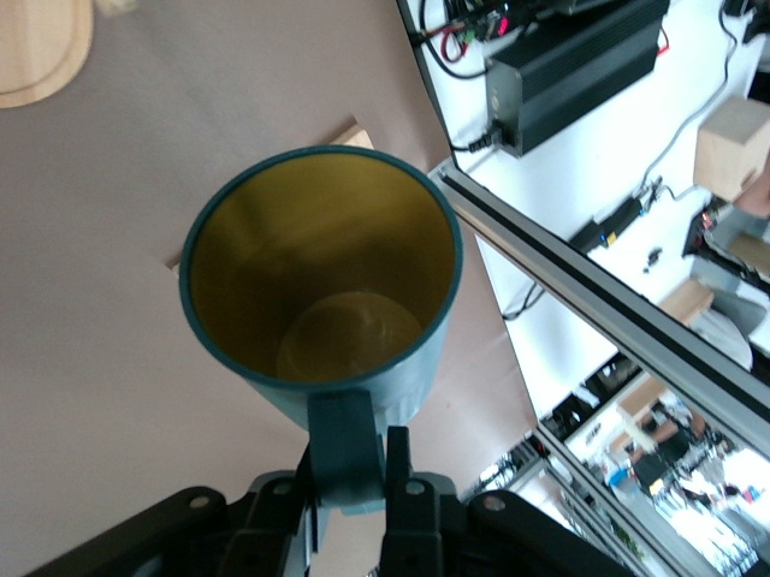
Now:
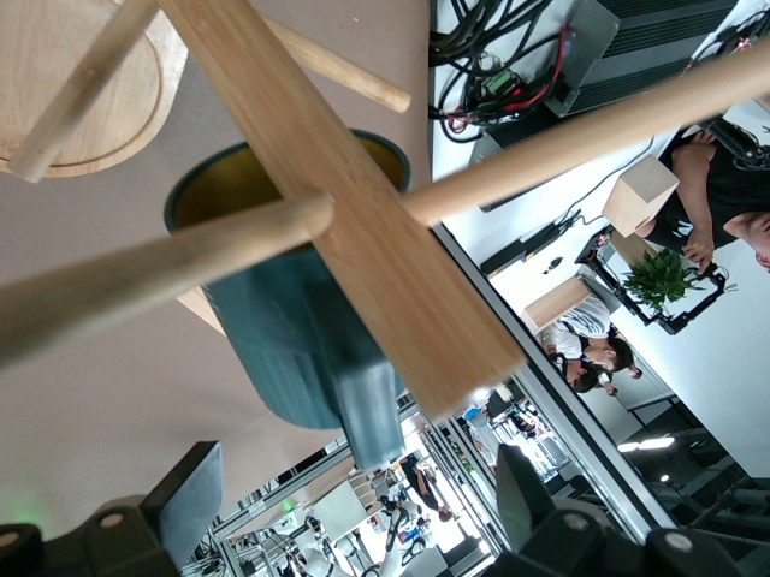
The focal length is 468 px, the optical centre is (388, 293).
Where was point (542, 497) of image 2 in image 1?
on the gripper
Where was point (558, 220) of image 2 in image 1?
[636, 192]
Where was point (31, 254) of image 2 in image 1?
[5, 218]
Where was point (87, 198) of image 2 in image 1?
[44, 147]
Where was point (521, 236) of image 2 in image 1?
[594, 215]
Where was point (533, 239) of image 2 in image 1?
[610, 219]
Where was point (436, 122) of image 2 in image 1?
[423, 48]
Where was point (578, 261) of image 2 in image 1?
[685, 253]
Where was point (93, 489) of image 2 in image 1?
hidden
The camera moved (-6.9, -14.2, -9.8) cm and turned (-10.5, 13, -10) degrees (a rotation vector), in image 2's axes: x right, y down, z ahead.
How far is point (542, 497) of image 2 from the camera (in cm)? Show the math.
Match in image 1: it moves with the camera, so can't triangulate
Depth by eye ≈ 11.6 cm
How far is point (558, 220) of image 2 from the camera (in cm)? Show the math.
Match in image 1: (636, 192)
Lens distortion: small
With the camera's turn undone = (636, 192) rotated by (10.5, -13, 10) degrees = (541, 147)
Shift in y = 147 - 220 = -73 px
Pixels from centre = 147 - 293 = -146 px
Depth = (focal length · move down - pixels from centre · move ahead) / shift = (468 · (-14.2) - (-146) · (-9.8)) / (-73) = (-6645.6 - 1430.8) / (-73) = -8076.4 / (-73) = 110.6 cm
